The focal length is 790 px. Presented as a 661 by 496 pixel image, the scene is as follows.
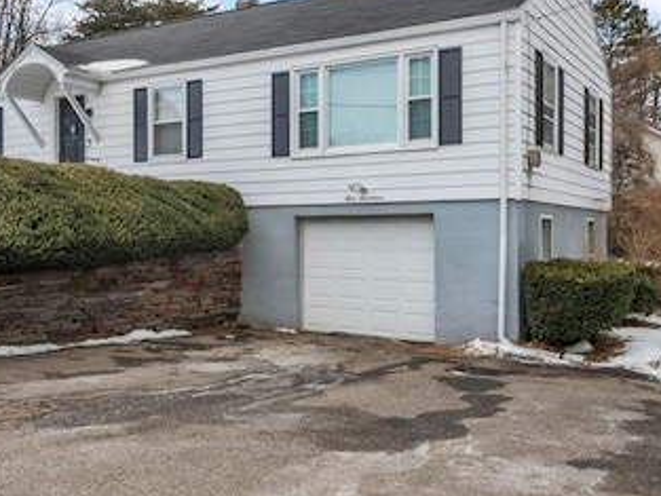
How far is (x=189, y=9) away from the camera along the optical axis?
3112 centimetres

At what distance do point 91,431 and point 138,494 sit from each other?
4.70 feet

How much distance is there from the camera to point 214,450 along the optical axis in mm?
5114

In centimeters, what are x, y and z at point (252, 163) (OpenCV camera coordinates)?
(-122, -132, 1219)

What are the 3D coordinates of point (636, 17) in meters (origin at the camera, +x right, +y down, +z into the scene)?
(9.95, -7.54, 26.14)

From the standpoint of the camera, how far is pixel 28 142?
584 inches

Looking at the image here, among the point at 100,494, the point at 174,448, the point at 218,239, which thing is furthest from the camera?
the point at 218,239

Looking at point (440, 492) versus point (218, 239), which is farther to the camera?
point (218, 239)

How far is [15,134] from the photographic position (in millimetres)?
15005

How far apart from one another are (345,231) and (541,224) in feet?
9.20

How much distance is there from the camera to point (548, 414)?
6782 millimetres

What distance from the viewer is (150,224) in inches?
408

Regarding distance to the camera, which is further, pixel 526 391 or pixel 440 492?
pixel 526 391

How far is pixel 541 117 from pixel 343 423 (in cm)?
659

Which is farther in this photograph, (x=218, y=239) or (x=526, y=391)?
(x=218, y=239)

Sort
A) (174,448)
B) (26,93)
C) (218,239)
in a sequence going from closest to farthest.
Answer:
1. (174,448)
2. (218,239)
3. (26,93)

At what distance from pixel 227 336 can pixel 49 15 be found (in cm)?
2153

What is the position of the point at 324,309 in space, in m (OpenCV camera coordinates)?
(-0.11, 0.90, 11.91)

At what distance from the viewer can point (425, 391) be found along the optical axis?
7649 mm

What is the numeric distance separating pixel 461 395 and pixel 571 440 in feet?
5.30

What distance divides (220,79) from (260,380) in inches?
239

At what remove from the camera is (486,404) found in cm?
713

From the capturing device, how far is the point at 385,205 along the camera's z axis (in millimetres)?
11111
